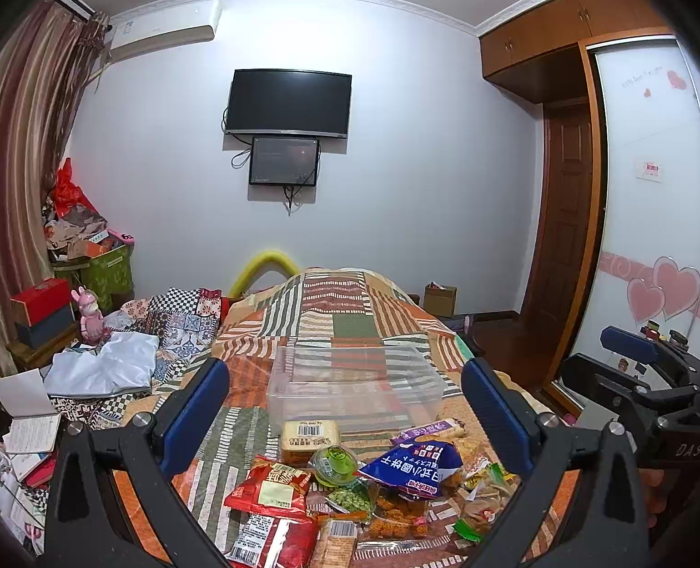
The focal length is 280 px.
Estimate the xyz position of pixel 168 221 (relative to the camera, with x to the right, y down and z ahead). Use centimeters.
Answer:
(-115.0, -39.1, 147.5)

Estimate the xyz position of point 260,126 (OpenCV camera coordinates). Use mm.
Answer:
(-518, -915, 1378)

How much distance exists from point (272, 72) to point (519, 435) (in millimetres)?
1863

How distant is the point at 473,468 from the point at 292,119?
1718mm

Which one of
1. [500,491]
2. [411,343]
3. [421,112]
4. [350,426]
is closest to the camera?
[500,491]

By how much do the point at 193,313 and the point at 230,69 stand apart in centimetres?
149.9

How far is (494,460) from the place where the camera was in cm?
29.7

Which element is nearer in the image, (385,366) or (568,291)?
(385,366)

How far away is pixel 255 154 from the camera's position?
142.1 centimetres

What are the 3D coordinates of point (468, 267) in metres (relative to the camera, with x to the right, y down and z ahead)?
(0.928, -0.125, 2.059)

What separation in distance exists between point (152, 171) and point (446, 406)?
1929mm

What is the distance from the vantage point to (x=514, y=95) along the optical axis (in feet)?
5.55

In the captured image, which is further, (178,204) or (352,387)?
(178,204)

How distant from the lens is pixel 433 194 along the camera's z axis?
180.8cm

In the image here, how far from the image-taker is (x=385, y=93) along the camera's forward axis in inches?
59.71

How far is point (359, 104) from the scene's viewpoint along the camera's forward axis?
1513 millimetres

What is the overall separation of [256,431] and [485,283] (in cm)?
221.8

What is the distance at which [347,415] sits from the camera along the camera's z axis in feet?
1.19

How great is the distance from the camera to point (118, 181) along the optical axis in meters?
1.29

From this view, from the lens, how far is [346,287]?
2.823ft

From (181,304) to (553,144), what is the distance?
2.82 m

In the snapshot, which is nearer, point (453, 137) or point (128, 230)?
point (128, 230)

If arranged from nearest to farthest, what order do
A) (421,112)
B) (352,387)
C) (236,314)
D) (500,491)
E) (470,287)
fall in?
(500,491) → (352,387) → (236,314) → (421,112) → (470,287)
